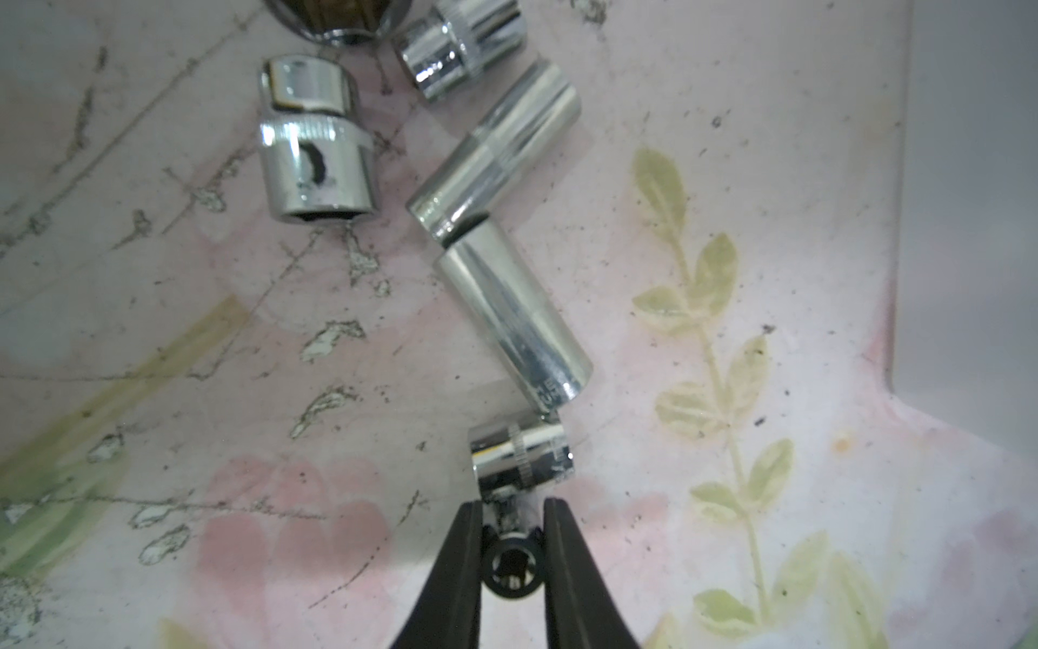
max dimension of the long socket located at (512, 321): 5 cm.
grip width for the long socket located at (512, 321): 2 cm.
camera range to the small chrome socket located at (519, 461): 9 cm.
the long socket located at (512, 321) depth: 9 cm.
